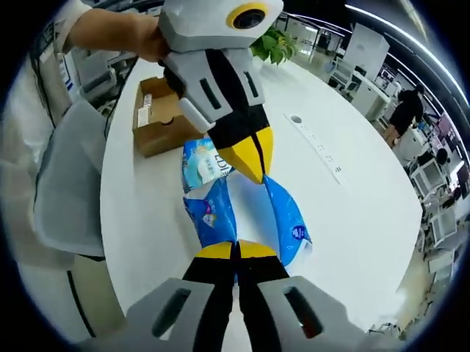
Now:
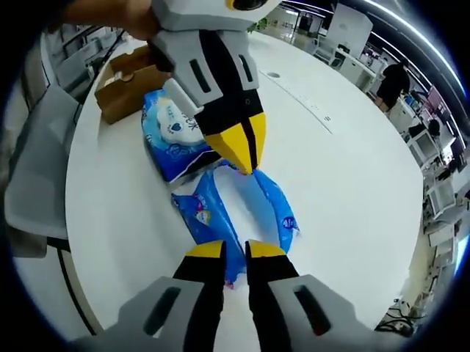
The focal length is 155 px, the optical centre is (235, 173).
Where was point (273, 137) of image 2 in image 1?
[290, 191]
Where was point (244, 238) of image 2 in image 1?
hidden
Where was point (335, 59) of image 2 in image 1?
[351, 83]
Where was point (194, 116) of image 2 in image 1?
moved
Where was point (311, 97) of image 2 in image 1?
[326, 145]
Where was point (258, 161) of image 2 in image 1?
moved
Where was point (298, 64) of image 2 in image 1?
[318, 102]
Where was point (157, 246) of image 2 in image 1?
hidden
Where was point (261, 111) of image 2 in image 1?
moved
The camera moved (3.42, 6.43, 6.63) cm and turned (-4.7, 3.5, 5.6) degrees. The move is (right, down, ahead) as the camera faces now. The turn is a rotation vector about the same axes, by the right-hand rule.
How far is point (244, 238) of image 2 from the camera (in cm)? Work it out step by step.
In image 1: hidden, so can't triangulate
Depth by eye ~ 17.4 cm
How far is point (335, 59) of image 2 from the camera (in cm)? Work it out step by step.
In image 1: (351, 83)
Lens distortion: too large to triangulate
Depth by eye ~ 183.7 cm
